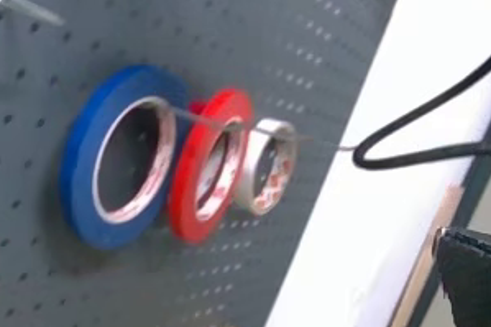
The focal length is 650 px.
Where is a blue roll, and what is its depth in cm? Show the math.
Pixel: (140, 86)
Endpoints: (95, 247), (144, 66)
Apparent size = sqrt((144 - 95)^2 + (247 - 66)^2) = 188 px
Real size ≈ 11.1 cm
Distance from the camera = focal length * real size / apparent size = 650 * 11.1 / 188 = 38.4 cm
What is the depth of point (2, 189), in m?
0.337
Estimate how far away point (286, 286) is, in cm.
76.4
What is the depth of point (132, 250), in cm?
46.2
